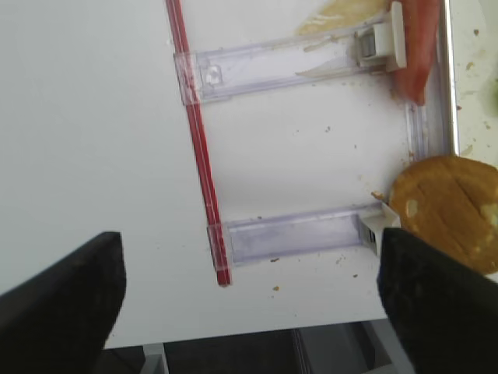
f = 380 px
[request] State the gripper-frame displacement from the fingertips to the tomato slice.
1. 10.2 centimetres right; 7.2 centimetres down; 14.2 centimetres forward
2. 10.2 centimetres left; 7.2 centimetres down; 14.2 centimetres forward
3. 10.2 centimetres right; 7.2 centimetres up; 14.2 centimetres forward
4. 10.2 centimetres left; 7.2 centimetres up; 14.2 centimetres forward
[reply] 3
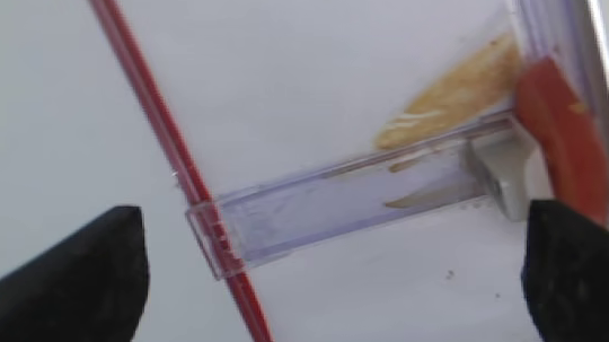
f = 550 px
[request] State the gripper-frame displacement from the fingertips to the tomato slice.
1. 7.6 centimetres left; 0.1 centimetres up; 8.0 centimetres forward
2. 7.6 centimetres right; 0.1 centimetres up; 8.0 centimetres forward
[reply] 2
